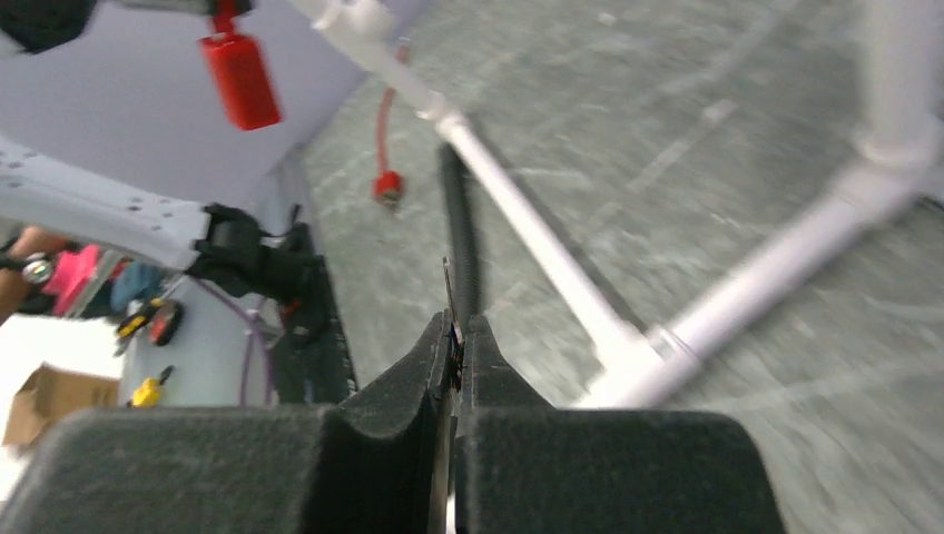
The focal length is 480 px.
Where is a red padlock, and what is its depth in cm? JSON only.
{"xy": [230, 49], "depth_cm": 16.7}
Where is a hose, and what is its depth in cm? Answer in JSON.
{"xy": [453, 171], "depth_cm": 50.9}
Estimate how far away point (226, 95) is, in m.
0.176
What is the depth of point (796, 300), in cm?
29.3
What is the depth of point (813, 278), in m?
0.292
